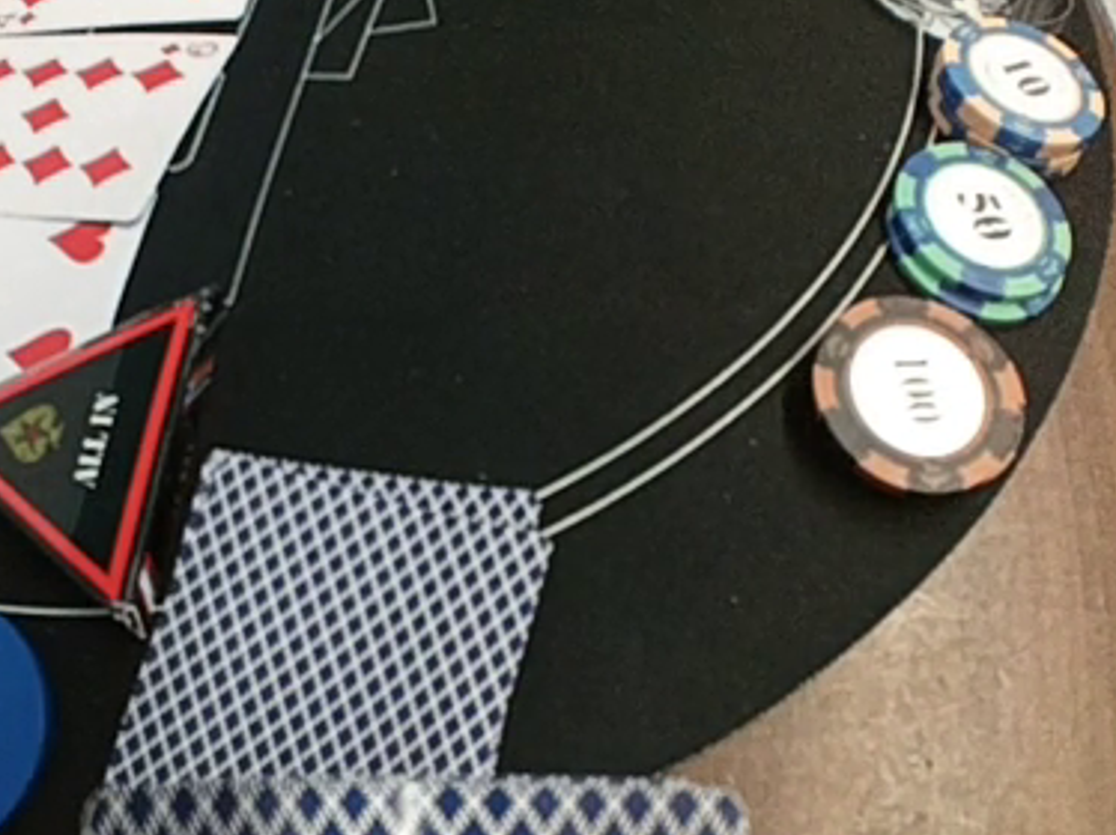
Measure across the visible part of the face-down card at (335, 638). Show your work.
Actual size ≈ 6.2 cm
Edge pixels: (155, 615), (516, 662)
Size in pixels = √((516 - 155)² + (662 - 615)²) = 364 px
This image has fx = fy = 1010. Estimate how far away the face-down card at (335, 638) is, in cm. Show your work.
Depth = focal length · actual size / size in pixels = 1010 · 6.2 / 364 = 17.2 cm
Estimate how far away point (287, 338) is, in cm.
19.3
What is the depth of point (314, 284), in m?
0.196
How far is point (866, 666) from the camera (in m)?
0.159
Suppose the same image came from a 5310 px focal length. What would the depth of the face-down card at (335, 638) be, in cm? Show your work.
Depth = focal length · actual size / size in pixels = 5310 · 6.2 / 364 = 90.4 cm
